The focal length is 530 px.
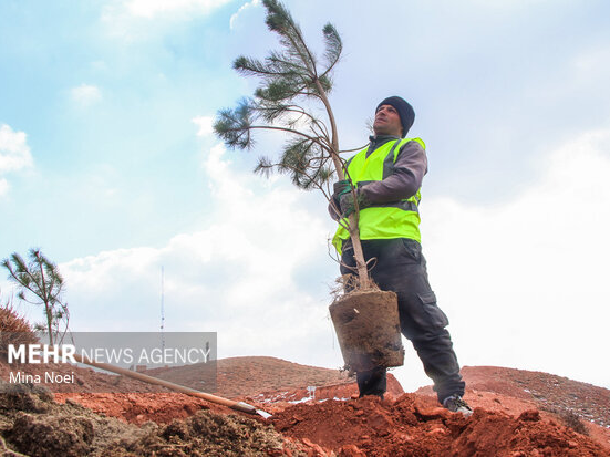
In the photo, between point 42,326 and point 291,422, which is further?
point 42,326

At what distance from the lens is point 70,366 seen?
5.95 m

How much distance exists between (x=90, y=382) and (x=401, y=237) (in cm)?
400

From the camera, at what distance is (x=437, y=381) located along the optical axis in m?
3.50

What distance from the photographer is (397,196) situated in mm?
3686

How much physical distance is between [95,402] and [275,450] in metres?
1.74

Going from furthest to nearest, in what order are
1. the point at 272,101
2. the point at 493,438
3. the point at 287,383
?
the point at 287,383
the point at 272,101
the point at 493,438

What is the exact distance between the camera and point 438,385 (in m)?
3.48

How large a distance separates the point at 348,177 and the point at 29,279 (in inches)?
153

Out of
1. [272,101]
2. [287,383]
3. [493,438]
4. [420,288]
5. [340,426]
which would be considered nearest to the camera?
[493,438]

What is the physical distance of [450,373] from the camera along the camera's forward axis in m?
3.48

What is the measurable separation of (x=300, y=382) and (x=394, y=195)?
484cm

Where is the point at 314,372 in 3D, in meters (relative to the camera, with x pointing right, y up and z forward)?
(0.17, -2.45, 8.94)

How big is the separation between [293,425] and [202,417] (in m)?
0.84

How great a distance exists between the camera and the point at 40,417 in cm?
229

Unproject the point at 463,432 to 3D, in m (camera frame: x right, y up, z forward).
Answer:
(0.75, -0.97, 2.48)

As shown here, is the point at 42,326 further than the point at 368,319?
Yes

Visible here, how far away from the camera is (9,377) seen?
4.69m

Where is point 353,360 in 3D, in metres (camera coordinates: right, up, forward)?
(0.32, -0.86, 3.43)

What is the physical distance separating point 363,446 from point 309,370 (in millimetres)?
6819

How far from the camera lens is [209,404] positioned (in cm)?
381

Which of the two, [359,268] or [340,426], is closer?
[340,426]

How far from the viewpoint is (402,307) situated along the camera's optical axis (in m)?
3.62
